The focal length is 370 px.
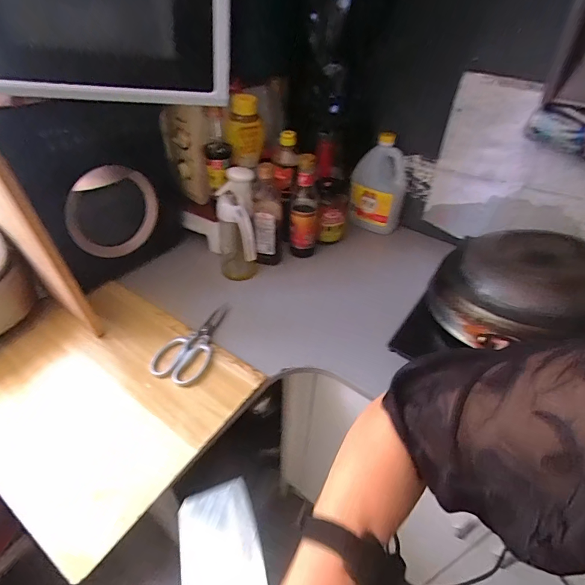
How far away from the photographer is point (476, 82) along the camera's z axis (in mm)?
766

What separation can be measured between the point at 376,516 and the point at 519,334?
36.0 centimetres

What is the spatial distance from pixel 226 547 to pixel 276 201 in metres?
0.653

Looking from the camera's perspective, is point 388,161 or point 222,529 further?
point 388,161

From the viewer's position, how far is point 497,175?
0.831m

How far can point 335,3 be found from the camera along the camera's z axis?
601 mm

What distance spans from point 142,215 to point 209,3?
44.7cm

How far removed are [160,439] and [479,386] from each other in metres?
0.501

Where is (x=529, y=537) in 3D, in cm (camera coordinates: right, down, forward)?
(14.4, 14.8, 22.4)

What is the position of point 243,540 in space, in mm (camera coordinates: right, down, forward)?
(-53, 269, 401)

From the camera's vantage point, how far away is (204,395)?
2.095ft

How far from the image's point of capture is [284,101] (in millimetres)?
913

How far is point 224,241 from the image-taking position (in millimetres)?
827

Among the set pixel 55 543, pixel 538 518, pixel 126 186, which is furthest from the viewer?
pixel 126 186

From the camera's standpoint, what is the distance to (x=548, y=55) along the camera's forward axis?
68.0 cm

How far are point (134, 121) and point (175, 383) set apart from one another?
1.746ft

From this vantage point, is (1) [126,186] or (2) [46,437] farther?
(1) [126,186]

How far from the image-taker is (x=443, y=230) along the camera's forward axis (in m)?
0.978

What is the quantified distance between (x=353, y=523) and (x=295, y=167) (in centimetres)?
73.5

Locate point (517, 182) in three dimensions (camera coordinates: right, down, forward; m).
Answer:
(0.493, -0.242, 0.811)

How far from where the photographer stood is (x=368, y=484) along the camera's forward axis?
0.318m

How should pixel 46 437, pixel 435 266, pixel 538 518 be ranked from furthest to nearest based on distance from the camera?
pixel 435 266, pixel 46 437, pixel 538 518

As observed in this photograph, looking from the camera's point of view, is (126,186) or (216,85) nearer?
(216,85)
